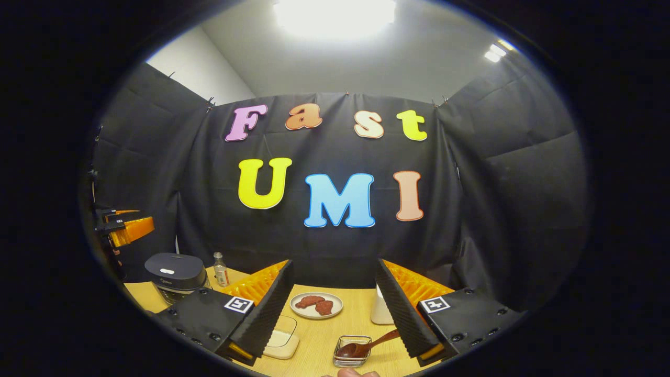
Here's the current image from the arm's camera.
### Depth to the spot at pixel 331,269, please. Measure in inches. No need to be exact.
31 inches

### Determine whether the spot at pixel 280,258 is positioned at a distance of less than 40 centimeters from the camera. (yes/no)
no

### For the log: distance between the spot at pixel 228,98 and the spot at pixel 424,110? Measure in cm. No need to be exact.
206 centimeters

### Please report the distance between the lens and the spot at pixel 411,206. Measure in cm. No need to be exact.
86 centimeters

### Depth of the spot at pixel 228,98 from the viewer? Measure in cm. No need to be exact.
137 centimeters

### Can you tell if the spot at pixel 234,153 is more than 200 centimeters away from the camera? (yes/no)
no

